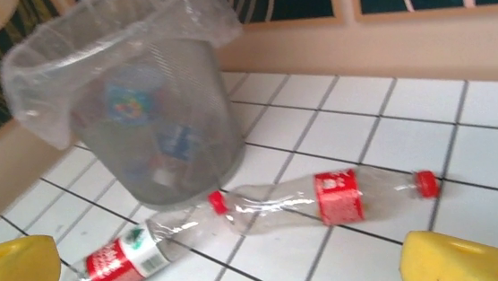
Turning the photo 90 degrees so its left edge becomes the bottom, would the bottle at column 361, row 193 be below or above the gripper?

above

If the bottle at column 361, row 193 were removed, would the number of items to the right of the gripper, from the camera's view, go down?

yes

